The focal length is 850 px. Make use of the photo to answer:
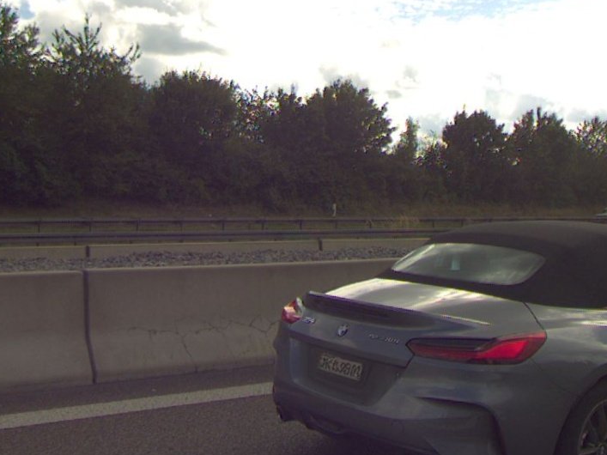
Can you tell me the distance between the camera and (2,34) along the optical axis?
47084 mm

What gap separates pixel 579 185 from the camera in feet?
258

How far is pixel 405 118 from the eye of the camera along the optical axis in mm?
70104

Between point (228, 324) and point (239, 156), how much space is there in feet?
174

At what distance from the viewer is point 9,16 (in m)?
47.2

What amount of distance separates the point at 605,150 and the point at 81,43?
4945 cm

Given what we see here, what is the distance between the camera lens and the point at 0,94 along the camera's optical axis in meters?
46.7

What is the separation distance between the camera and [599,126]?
77835 millimetres

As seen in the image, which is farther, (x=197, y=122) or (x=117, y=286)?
(x=197, y=122)

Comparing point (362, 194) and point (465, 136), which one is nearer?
point (362, 194)

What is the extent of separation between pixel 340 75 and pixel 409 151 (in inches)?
357

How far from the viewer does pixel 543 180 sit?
74032 mm

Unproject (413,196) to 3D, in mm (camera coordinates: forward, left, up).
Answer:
(64878, -8135, 2294)

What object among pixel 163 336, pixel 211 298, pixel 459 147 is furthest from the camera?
pixel 459 147

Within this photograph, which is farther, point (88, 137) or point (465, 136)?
point (465, 136)

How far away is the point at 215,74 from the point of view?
2223 inches

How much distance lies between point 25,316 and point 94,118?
45543mm

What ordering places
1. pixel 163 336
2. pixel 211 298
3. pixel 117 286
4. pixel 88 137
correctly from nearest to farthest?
1. pixel 163 336
2. pixel 211 298
3. pixel 117 286
4. pixel 88 137

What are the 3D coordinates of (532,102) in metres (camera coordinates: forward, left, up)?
(75.17, -19.64, 10.45)

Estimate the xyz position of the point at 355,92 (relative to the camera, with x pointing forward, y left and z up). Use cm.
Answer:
(6210, -367, 955)

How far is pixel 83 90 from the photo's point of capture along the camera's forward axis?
5056 centimetres

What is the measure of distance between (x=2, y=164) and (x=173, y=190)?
11255mm

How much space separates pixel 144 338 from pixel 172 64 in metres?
54.6
